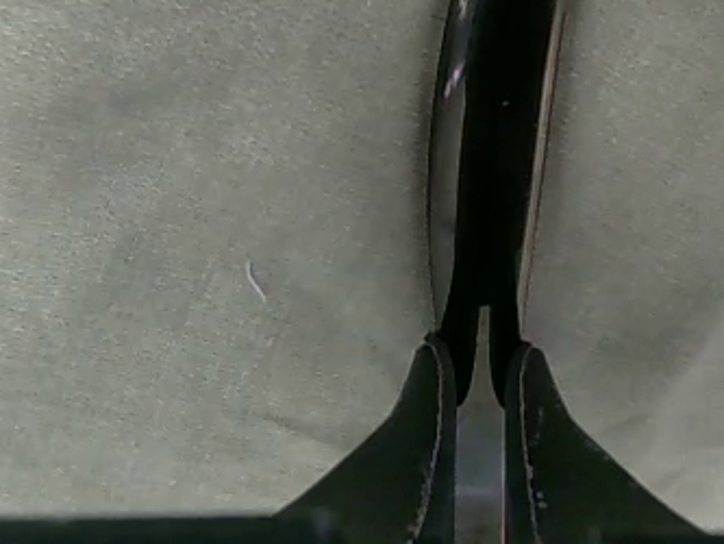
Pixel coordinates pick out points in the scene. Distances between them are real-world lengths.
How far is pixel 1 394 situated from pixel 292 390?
0.154 ft

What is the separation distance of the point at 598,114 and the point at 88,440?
0.341ft

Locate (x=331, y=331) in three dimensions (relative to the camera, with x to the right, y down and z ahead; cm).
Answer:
(-0.5, 1.0, 15.0)

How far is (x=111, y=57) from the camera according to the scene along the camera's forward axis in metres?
0.117

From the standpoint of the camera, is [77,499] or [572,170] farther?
[77,499]

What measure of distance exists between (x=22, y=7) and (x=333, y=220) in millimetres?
51

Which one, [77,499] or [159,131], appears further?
[77,499]

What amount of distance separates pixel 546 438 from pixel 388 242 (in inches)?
2.03

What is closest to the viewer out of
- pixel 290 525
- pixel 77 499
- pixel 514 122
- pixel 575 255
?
pixel 290 525

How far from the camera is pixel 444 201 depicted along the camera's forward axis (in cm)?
12.7

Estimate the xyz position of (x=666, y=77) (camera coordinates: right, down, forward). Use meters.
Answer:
(0.047, -0.030, 0.125)

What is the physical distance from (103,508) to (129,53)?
9.0 centimetres

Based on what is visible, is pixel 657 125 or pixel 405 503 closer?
pixel 405 503

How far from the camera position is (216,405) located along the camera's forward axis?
0.156 metres

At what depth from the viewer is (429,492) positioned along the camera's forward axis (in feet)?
0.277

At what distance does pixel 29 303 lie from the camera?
139mm

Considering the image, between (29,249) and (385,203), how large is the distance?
0.174 feet

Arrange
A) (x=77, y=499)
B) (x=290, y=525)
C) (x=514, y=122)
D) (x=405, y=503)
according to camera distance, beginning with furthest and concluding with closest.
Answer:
1. (x=77, y=499)
2. (x=514, y=122)
3. (x=405, y=503)
4. (x=290, y=525)

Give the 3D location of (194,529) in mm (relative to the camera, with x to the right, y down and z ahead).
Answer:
(-7, 11, 36)

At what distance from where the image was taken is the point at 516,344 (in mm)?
138

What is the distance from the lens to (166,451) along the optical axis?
16.1 centimetres

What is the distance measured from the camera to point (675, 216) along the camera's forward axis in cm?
14.1

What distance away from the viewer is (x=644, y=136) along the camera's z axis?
131mm
